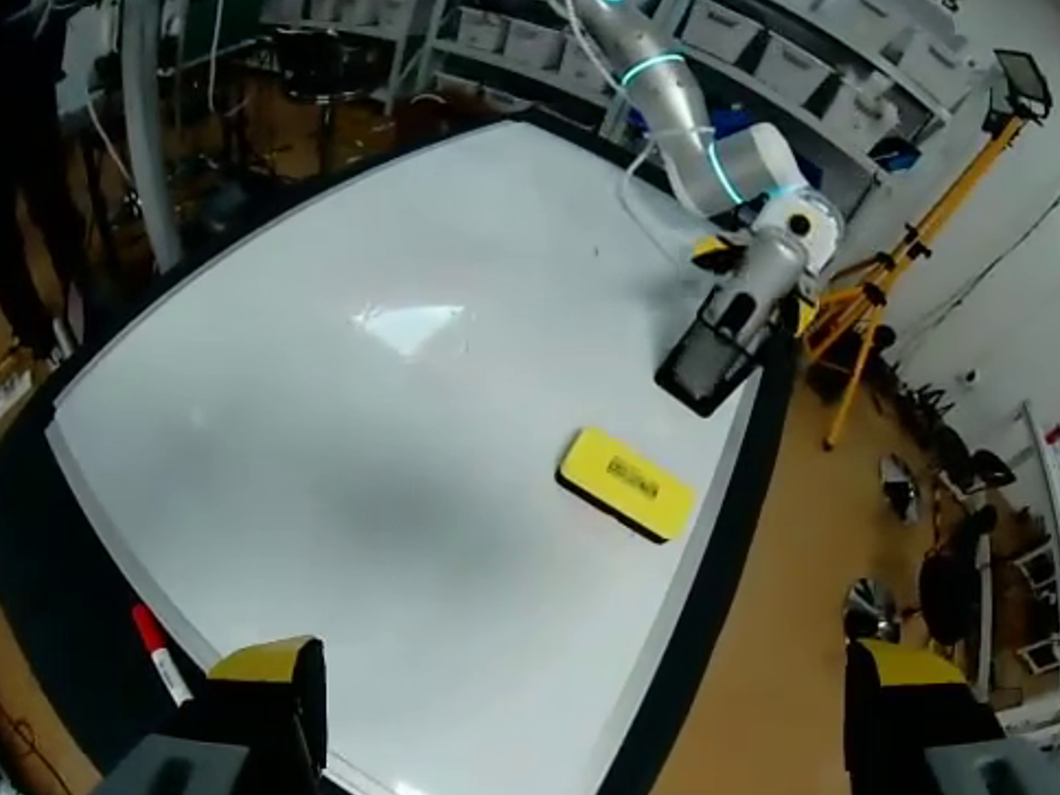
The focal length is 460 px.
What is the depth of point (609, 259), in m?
0.555
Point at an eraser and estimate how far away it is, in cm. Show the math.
Position in the image: (629, 482)
Edge pixels: (565, 447), (688, 523)
Span in pixels = √((688 − 565)² + (523 − 447)²) = 145 px
True span ≈ 11.7 cm
Distance = focal length × true span ÷ span in pixels = 460 × 11.7 ÷ 145 = 37.1 cm
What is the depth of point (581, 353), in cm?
45.1
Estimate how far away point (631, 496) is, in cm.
36.2
